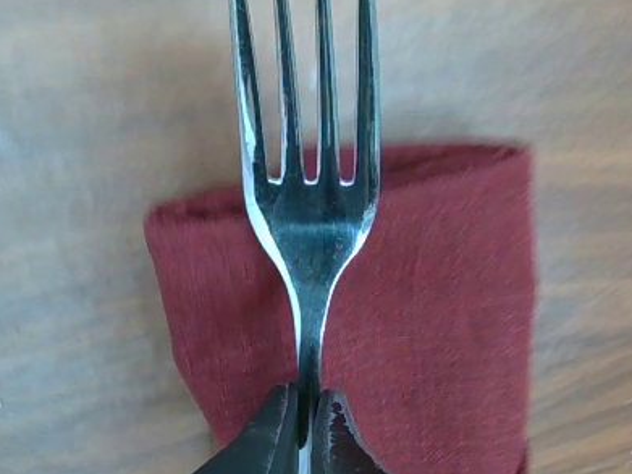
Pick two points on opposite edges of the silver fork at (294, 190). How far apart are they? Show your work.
Actual size ≈ 2.8 cm
Endpoints: (244, 194), (378, 184)
Size in the image = √((378 − 244)² + (194 − 184)²) = 134 px
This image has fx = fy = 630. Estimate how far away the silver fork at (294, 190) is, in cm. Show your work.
Distance = focal length × actual size ÷ size in the image = 630 × 2.8 ÷ 134 = 13.2 cm
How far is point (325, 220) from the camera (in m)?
0.131
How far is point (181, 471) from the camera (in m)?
0.184
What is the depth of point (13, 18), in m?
0.143
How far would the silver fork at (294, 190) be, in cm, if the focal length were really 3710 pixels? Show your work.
Distance = focal length × actual size ÷ size in the image = 3710 × 2.8 ÷ 134 = 77.5 cm
